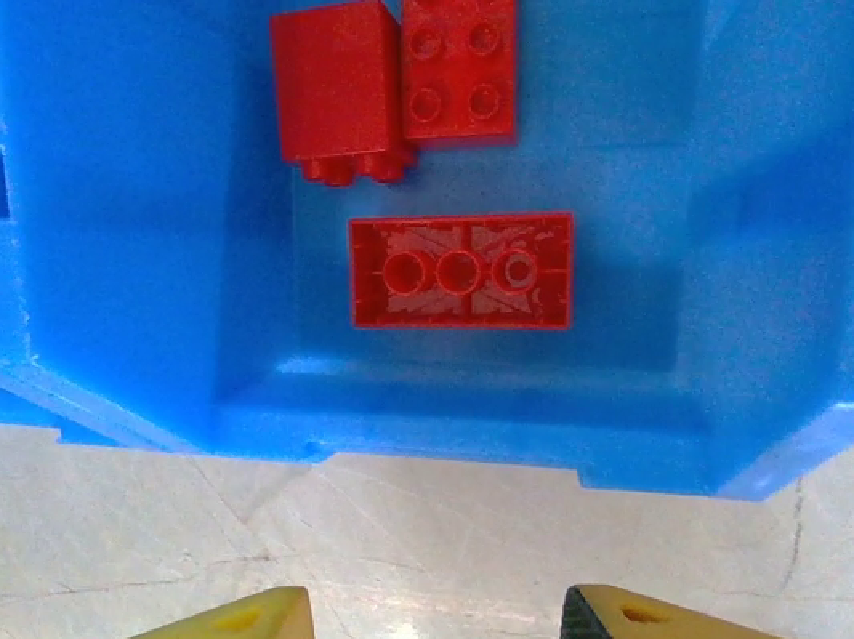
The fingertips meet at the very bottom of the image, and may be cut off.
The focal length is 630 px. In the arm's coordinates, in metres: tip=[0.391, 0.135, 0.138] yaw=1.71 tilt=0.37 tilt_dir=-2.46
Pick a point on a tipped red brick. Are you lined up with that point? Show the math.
Tipped red brick: at (337, 85)
Going straight down, the gripper lands at: (507, 435)
Gap right in the picture ≈ -0.044 m
Gap up in the picture ≈ 0.104 m
Picture right, in the arm's axes = (cos(yaw), sin(yaw)) = (cos(1.71), sin(1.71)) = (-0.139, 0.990)
Picture up, in the arm's axes = (-sin(yaw), cos(yaw)) = (-0.990, -0.139)
Move = gap right * picture right + gap up * picture up = -0.044 * (-0.139, 0.990) + 0.104 * (-0.990, -0.139) = (-0.097, -0.058) m
Goal = tip + move = (0.391, 0.135) + (-0.097, -0.058) = (0.294, 0.077) m
Distance to move = sqrt((-0.097)^2 + (-0.058)^2) = 0.113 m
Lined up (within 0.02 m)? 0.113 >= 0.02, so no
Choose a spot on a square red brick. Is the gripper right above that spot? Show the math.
Square red brick: at (459, 69)
Going straight down, the gripper lands at: (507, 435)
Gap right in the picture ≈ -0.012 m
Gap up in the picture ≈ 0.109 m
Picture right, in the arm's axes = (cos(yaw), sin(yaw)) = (cos(1.71), sin(1.71)) = (-0.139, 0.990)
Picture up, in the arm's axes = (-sin(yaw), cos(yaw)) = (-0.990, -0.139)
Move = gap right * picture right + gap up * picture up = -0.012 * (-0.139, 0.990) + 0.109 * (-0.990, -0.139) = (-0.106, -0.027) m
Goal = tip + move = (0.391, 0.135) + (-0.106, -0.027) = (0.285, 0.108) m
Distance to move = sqrt((-0.106)^2 + (-0.027)^2) = 0.109 m
Lined up (within 0.02 m)? 0.109 >= 0.02, so no
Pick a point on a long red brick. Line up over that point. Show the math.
Long red brick: at (460, 273)
Going straight down, the gripper lands at: (507, 435)
Gap right in the picture ≈ -0.013 m
Gap up in the picture ≈ 0.053 m
Picture right, in the arm's axes = (cos(yaw), sin(yaw)) = (cos(1.71), sin(1.71)) = (-0.139, 0.990)
Picture up, in the arm's axes = (-sin(yaw), cos(yaw)) = (-0.990, -0.139)
Move = gap right * picture right + gap up * picture up = -0.013 * (-0.139, 0.990) + 0.053 * (-0.990, -0.139) = (-0.051, -0.020) m
Goal = tip + move = (0.391, 0.135) + (-0.051, -0.020) = (0.340, 0.115) m
Distance to move = sqrt((-0.051)^2 + (-0.020)^2) = 0.055 m
Lined up to begin with (within 0.02 m)? 0.055 >= 0.02, so no
